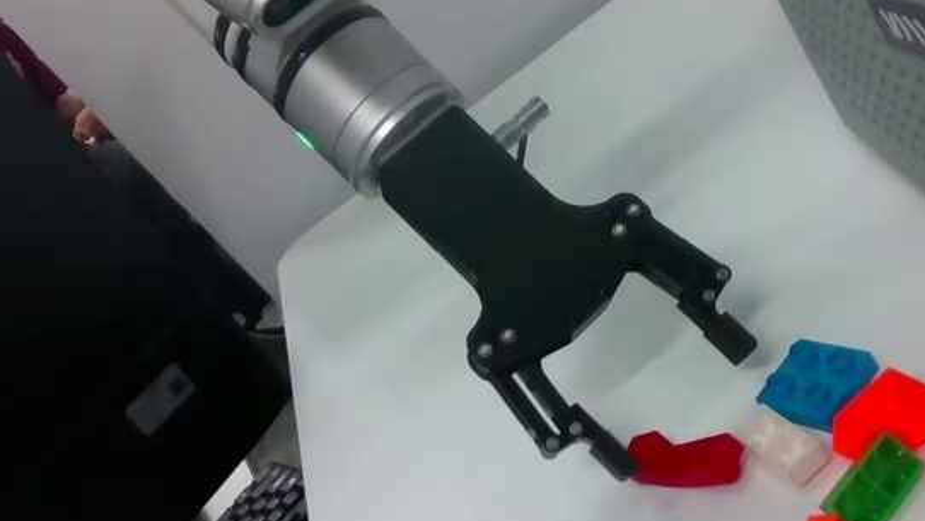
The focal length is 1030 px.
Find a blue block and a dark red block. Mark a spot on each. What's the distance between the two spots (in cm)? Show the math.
Blue block: at (816, 380), depth ~ 37.5 cm
Dark red block: at (707, 462), depth ~ 37.9 cm
Difference across the image ~ 4.9 cm
Depth difference = 37.9 - 37.5 = 0.4 cm
Straight-line distance = sqrt(difference across the image**2 + depth difference**2) = sqrt(4.9**2 + 0.4**2) = 4.9 cm
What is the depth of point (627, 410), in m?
0.436
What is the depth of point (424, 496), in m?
0.473
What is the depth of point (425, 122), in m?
0.396
